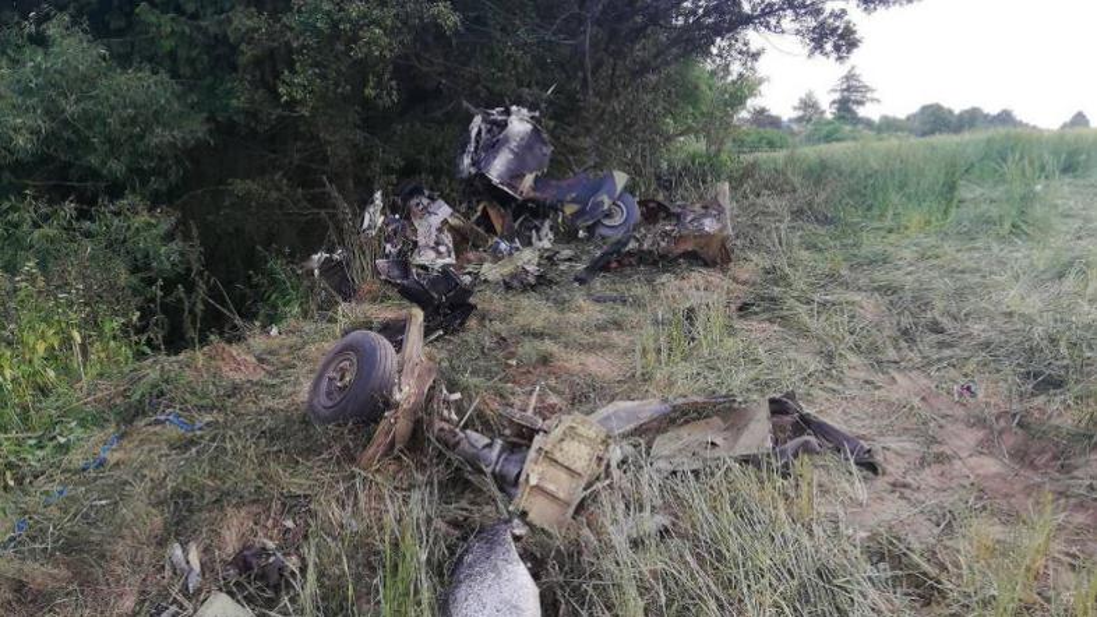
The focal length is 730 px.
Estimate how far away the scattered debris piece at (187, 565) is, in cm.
262.5
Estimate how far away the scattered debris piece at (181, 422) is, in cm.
352.9
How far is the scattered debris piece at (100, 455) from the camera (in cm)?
331.4
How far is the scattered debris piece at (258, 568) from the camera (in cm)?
257.4
